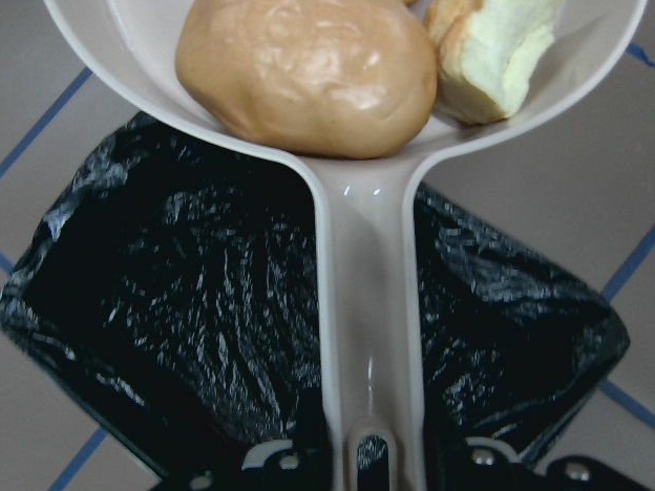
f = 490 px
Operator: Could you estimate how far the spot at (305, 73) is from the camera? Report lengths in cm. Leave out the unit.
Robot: 15.8
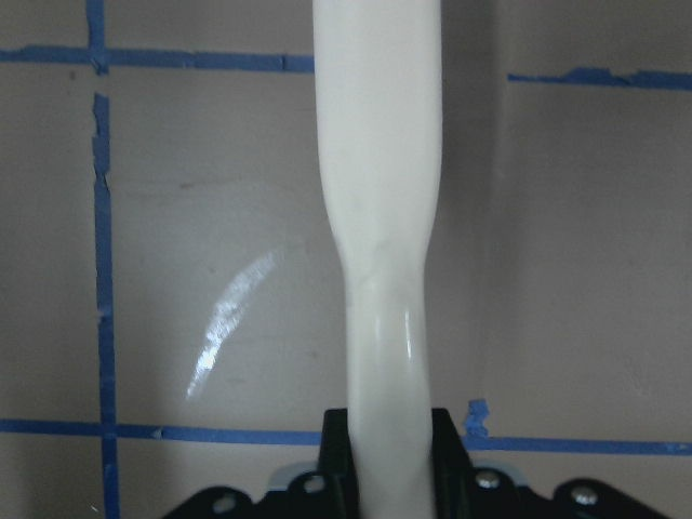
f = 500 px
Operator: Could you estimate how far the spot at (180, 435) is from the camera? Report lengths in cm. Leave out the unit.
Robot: 32.2
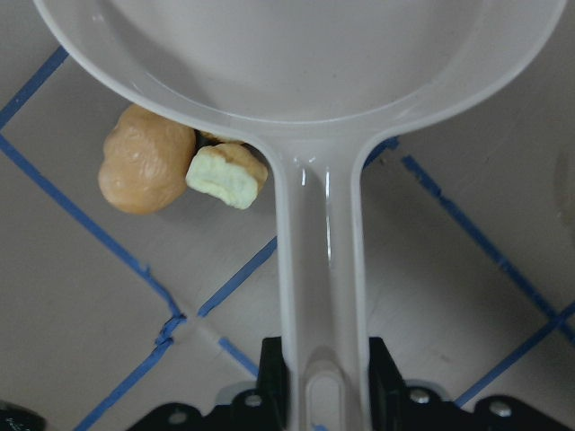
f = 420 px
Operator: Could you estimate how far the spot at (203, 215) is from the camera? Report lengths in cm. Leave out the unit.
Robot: 37.3
